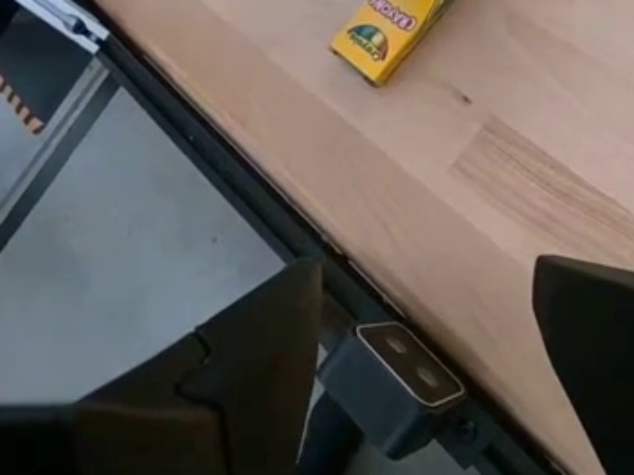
1. Measure the gap from the fingertips to the frame rail at x=164, y=134. Give it in mm. Answer in JSON.
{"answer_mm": 298}
